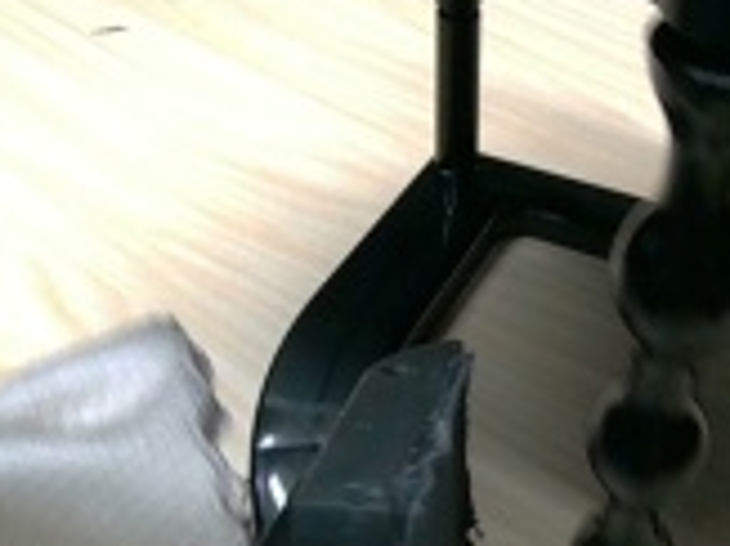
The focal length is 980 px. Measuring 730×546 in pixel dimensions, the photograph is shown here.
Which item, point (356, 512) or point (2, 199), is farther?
point (2, 199)

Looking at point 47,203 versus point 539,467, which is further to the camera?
point 47,203

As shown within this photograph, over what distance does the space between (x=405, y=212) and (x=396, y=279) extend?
0.037m

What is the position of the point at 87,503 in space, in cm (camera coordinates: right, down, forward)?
(-4.6, 4.0, 17.7)

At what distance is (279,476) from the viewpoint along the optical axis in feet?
0.910

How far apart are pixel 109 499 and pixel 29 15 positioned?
0.398m

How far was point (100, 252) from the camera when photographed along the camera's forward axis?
1.235 feet

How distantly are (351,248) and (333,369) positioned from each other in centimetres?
7.5

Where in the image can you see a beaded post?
(687, 266)

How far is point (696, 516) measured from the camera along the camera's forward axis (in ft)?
0.877

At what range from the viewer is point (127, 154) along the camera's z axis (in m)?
0.425

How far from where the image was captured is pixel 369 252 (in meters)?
0.354

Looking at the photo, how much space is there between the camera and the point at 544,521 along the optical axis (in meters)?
0.271

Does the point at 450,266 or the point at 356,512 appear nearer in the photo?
the point at 356,512

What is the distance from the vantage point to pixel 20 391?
0.602ft

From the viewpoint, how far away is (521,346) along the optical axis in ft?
1.070

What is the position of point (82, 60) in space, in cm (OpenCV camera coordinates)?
(-12.3, -9.5, 48.6)

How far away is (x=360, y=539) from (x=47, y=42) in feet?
1.536
